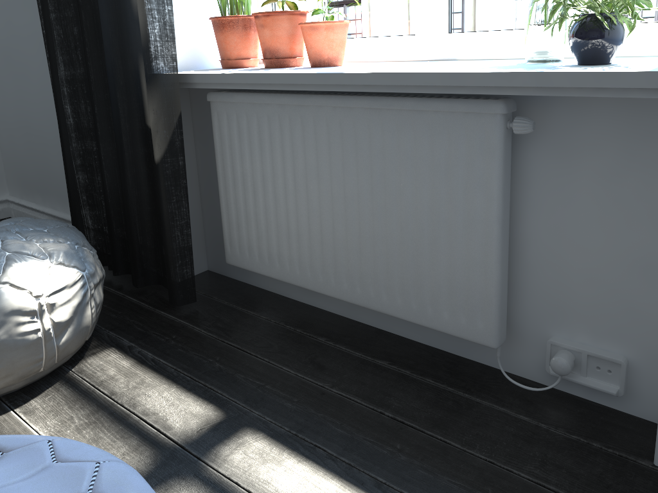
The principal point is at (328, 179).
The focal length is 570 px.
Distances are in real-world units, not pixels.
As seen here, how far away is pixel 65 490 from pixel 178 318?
1.19 m

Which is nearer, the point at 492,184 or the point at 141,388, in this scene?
the point at 492,184

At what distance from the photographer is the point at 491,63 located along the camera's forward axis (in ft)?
4.76

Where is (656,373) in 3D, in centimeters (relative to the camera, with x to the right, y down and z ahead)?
(70, 42, 121)

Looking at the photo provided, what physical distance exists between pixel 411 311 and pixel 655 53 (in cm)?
89

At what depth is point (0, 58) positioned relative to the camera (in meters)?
2.76

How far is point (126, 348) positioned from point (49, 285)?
0.32 metres

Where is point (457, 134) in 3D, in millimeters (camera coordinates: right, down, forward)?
(294, -102, 1291)

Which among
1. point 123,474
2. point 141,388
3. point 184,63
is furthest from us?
point 184,63

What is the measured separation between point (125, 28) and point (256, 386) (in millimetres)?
1163

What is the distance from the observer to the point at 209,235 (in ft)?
7.06

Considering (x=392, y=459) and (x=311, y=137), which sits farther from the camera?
(x=311, y=137)

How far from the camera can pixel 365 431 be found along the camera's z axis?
1258 millimetres

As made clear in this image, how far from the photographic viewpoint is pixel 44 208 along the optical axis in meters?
2.78

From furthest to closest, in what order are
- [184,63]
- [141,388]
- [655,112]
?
[184,63]
[141,388]
[655,112]

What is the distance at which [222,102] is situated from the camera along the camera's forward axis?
1798mm

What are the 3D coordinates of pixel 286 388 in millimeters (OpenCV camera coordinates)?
(-108, 528, 1428)

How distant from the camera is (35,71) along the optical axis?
255cm

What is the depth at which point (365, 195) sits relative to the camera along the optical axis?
151cm

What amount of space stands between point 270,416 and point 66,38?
1489mm

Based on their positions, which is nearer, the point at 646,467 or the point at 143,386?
the point at 646,467

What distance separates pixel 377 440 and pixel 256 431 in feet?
0.89

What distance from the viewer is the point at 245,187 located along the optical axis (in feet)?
5.96
